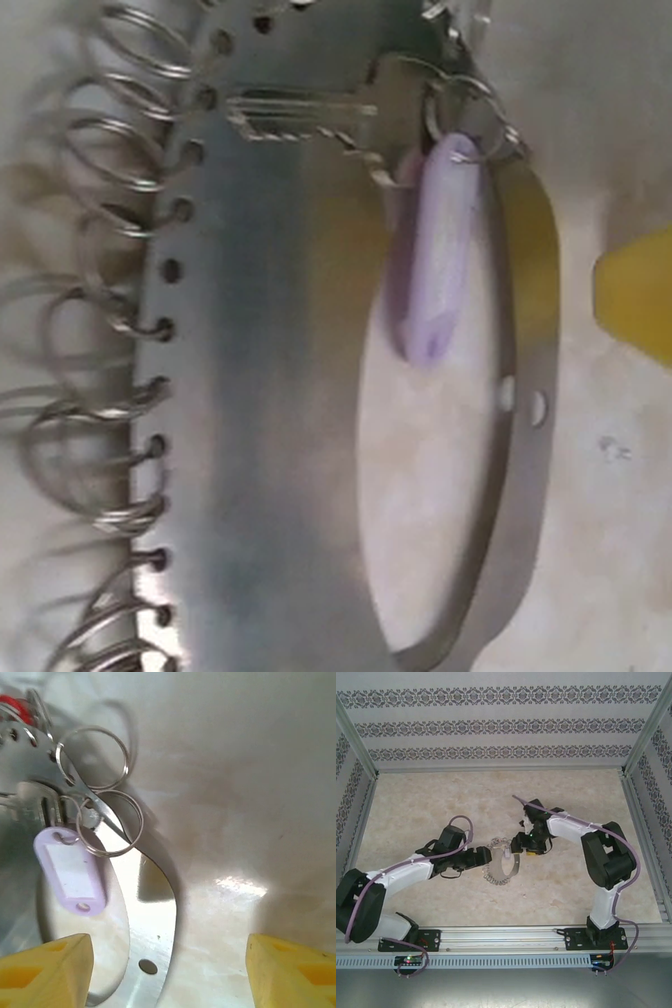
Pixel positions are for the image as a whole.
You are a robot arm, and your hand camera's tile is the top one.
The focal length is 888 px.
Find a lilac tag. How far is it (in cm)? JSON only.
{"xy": [434, 257], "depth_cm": 18.8}
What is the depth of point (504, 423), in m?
0.215
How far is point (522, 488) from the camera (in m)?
0.220
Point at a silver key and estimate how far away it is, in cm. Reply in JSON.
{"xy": [315, 111], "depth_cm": 16.1}
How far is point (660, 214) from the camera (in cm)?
24.9
